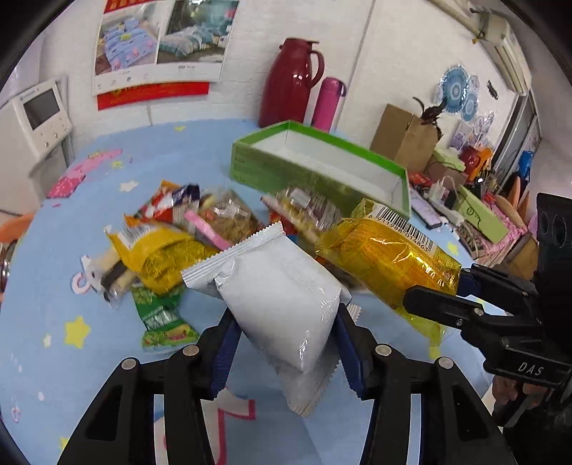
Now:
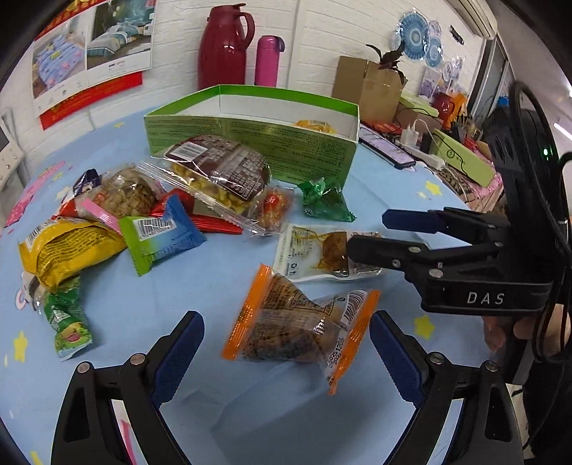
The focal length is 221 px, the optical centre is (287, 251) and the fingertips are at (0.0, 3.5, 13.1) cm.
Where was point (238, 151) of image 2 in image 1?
[329, 206]
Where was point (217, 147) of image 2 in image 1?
[315, 198]
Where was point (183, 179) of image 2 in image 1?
[295, 219]
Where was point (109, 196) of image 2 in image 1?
[220, 218]
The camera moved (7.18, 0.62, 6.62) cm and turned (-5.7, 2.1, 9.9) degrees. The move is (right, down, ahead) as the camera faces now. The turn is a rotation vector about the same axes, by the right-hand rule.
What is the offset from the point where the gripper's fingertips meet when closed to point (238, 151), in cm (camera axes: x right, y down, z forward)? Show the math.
In image 1: (329, 206)
Lens distortion: too large to triangulate
Estimated depth ~ 17.7 cm
Right of the camera ~ -4.2 cm
Down from the camera ~ -8.8 cm
Offset = (right, down, depth) - fingertips = (-4.2, -8.8, 17.7) - (0.0, 3.5, 13.1) = (-4.2, -12.3, 4.6) cm
Is that point where the fingertips would close? no
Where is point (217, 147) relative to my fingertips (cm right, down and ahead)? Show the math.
In image 1: (315, 198)
Lens distortion: too large to triangulate
Estimated depth ~ 16.7 cm
Right of the camera ~ -5.9 cm
Down from the camera ~ -8.9 cm
Offset = (right, down, depth) - fingertips = (-5.9, -8.9, 16.7) - (0.0, 3.5, 13.1) = (-5.9, -12.4, 3.6) cm
Is that point where the fingertips would close? no
